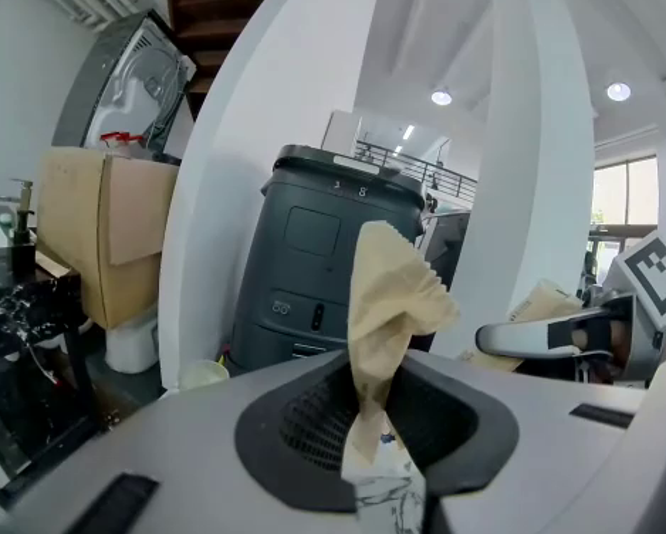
Of the dark grey machine seen at (327,263) and the spot at (530,307), the more remote from the camera is the dark grey machine seen at (327,263).
Between the spot at (361,94) and the spot at (519,166), the more distant from the lens is the spot at (361,94).
Between the spot at (531,358) and the spot at (379,84), the one closer to the camera is the spot at (531,358).
From the dark grey machine seen at (327,263) to the spot at (531,262) it is 513 mm.
